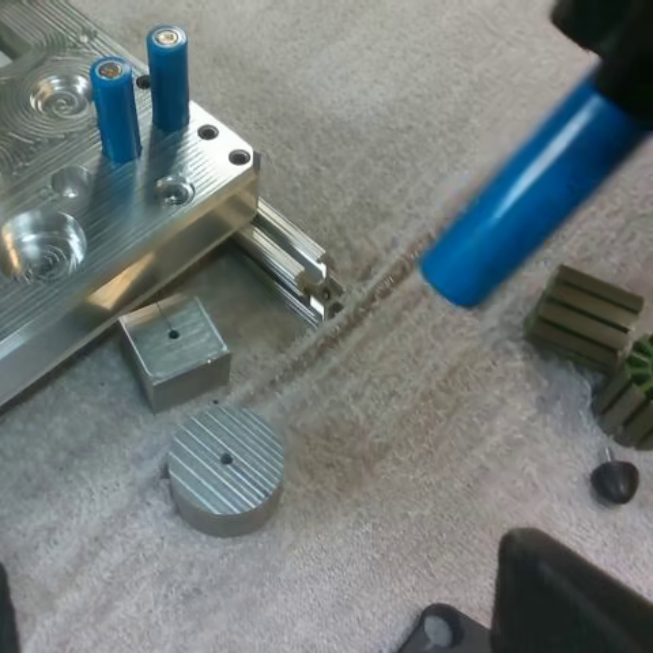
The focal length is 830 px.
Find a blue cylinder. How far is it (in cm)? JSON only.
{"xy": [588, 136], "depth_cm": 15.4}
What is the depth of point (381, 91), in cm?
49.8
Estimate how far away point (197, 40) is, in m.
0.519
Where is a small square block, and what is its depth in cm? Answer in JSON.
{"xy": [173, 343], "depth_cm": 37.4}
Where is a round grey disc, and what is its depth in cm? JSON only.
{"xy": [225, 455], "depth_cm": 34.8}
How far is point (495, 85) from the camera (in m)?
0.502
